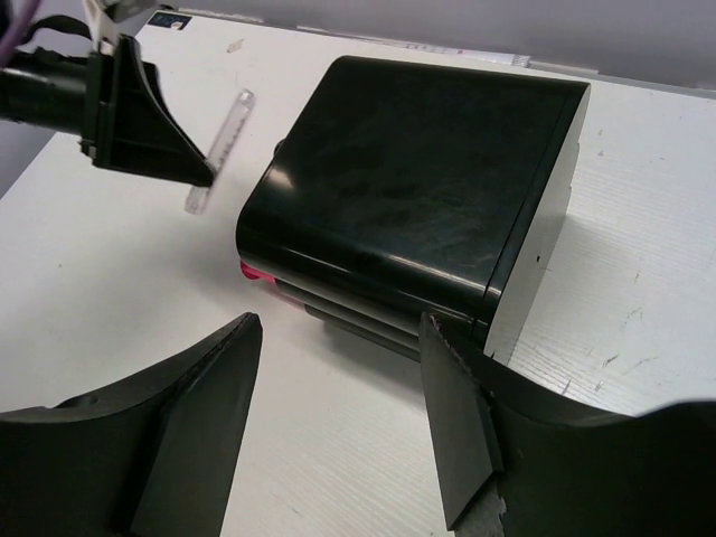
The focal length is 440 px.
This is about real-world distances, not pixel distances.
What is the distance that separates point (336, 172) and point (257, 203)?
5.9 cm

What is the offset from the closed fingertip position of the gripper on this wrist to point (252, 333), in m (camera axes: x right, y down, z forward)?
(-0.027, 0.002, -0.011)

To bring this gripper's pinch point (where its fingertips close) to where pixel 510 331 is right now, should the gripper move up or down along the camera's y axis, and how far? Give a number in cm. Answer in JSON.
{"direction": "down", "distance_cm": 2.3}

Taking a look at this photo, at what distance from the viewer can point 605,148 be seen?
0.440 m

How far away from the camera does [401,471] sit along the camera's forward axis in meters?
0.380

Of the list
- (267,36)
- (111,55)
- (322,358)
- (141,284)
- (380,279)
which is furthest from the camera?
(267,36)

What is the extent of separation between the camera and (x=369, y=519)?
1.221 feet

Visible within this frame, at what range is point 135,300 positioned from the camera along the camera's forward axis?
558 mm

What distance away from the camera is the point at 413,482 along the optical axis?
37.3cm

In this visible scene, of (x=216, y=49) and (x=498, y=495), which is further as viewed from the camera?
(x=216, y=49)

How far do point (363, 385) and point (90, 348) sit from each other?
36.8 centimetres

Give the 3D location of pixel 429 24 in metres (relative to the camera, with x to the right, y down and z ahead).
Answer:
(0.093, -0.329, 0.570)

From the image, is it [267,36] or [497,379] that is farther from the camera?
[267,36]

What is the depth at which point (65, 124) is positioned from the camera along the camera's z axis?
343 millimetres

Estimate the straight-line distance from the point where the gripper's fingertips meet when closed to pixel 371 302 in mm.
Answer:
124

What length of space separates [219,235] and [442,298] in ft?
1.282

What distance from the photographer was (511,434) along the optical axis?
6.5 cm

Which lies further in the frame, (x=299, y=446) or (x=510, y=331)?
(x=299, y=446)

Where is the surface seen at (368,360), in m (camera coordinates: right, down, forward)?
(0.010, 0.084, 0.429)

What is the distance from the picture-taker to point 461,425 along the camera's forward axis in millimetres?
94

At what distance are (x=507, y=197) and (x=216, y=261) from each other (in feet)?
1.288

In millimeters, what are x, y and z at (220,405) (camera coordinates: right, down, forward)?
(-33, 32, 106)

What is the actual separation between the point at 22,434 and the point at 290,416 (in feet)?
1.336

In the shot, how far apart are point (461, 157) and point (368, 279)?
0.095 metres

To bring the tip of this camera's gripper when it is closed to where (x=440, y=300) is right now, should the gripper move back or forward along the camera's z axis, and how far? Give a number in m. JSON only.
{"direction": "forward", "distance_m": 0.094}

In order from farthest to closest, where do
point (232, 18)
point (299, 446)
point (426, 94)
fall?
point (232, 18) → point (299, 446) → point (426, 94)

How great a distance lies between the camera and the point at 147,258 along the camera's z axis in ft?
1.909
